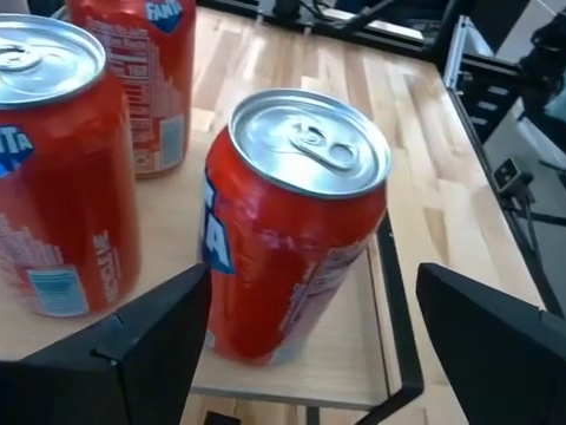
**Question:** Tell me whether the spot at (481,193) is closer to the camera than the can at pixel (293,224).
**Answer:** Nope

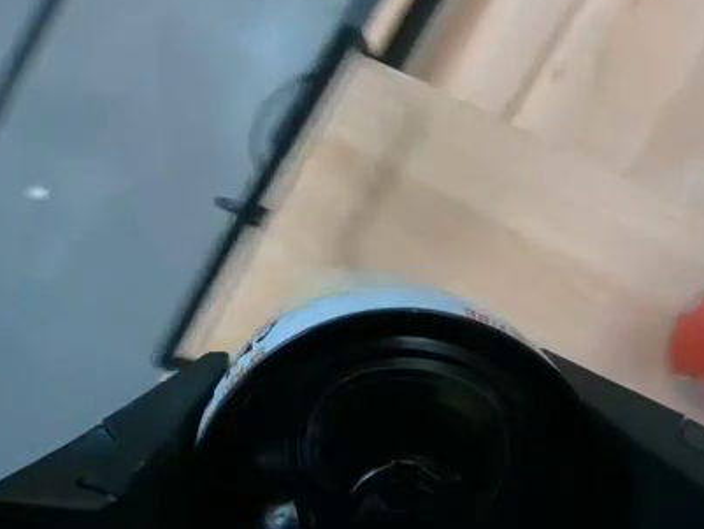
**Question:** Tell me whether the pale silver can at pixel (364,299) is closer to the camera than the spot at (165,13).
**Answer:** Yep

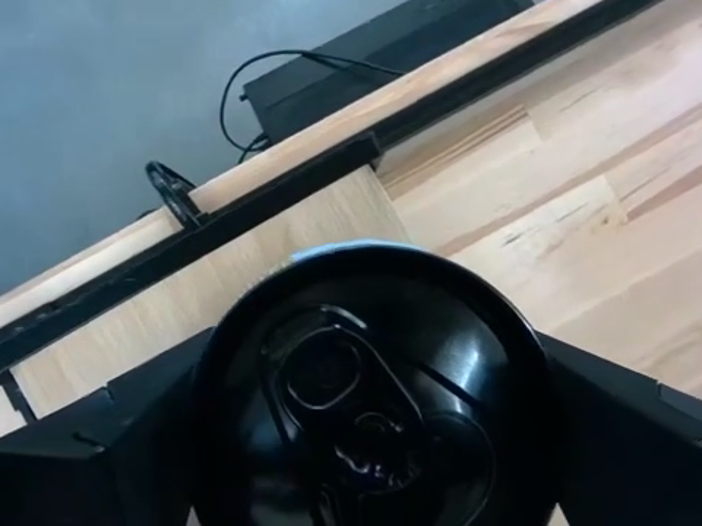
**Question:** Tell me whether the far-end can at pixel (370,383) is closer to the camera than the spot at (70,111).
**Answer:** Yep

